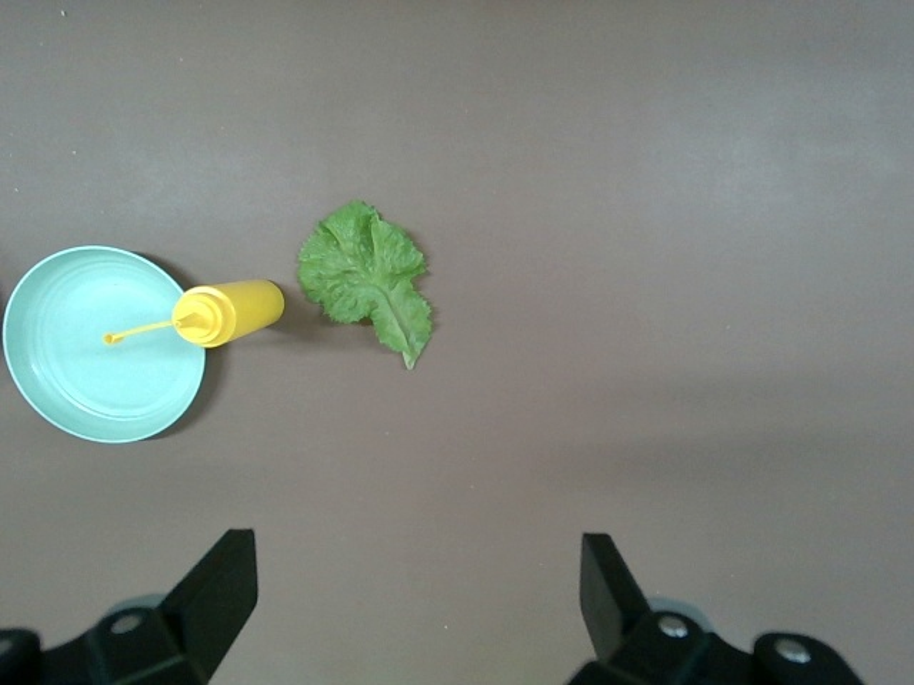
the green lettuce leaf left/right of gripper:
Left
the green lettuce leaf forward offset from fingertips along the gripper's pointing direction:
39.5 cm
the green lettuce leaf vertical displacement from gripper boresight, wrist camera:
Up by 9.5 cm
